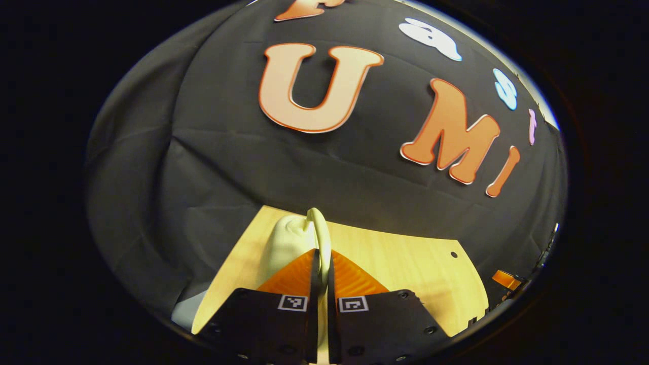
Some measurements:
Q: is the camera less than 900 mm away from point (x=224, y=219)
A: yes
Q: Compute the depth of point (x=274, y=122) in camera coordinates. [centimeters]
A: Close to 39.7 cm.
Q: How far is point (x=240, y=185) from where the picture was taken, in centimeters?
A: The camera is 54.0 cm from point (x=240, y=185).
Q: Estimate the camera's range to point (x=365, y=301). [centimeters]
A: 6.2 cm or so.
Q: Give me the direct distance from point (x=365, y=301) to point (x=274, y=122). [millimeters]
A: Looks like 453 mm.
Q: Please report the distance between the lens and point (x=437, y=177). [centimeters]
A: That's 44.8 cm.
